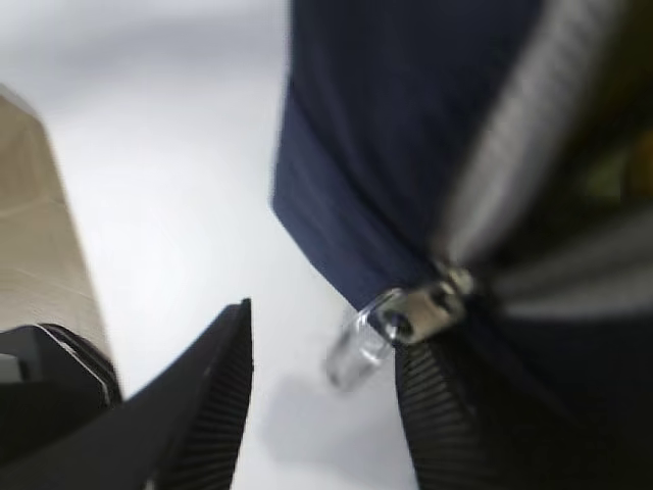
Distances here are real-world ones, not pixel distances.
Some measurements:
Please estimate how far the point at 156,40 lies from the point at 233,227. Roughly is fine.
~11 cm
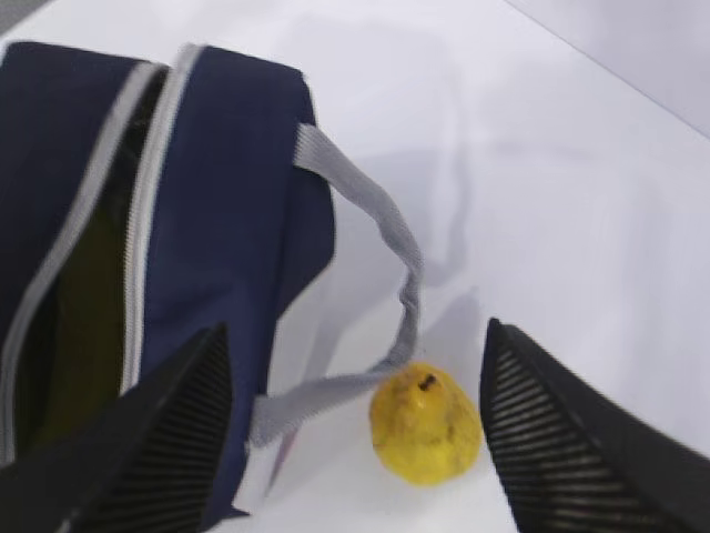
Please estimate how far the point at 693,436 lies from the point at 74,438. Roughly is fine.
~39 cm
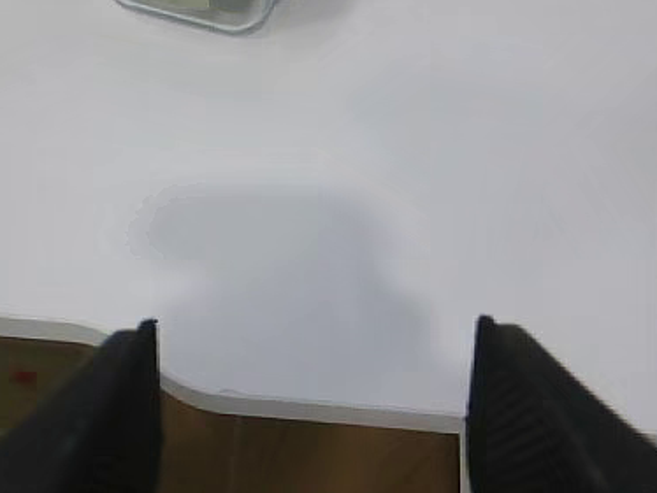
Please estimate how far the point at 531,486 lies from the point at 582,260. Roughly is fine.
~28 cm
